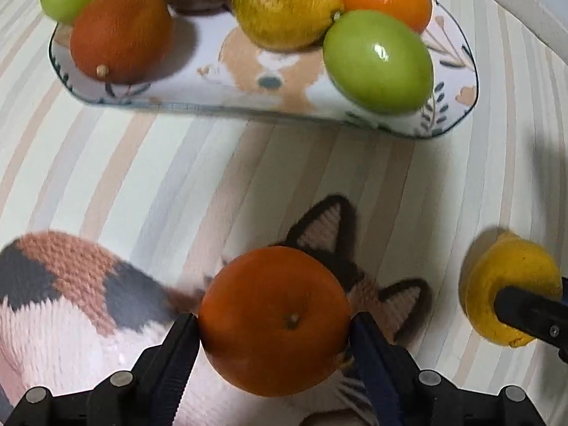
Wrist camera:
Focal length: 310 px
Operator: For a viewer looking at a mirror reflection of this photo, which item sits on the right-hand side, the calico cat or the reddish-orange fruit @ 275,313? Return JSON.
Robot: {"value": "the calico cat"}
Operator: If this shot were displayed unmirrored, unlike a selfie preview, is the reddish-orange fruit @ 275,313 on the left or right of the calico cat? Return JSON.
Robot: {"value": "right"}
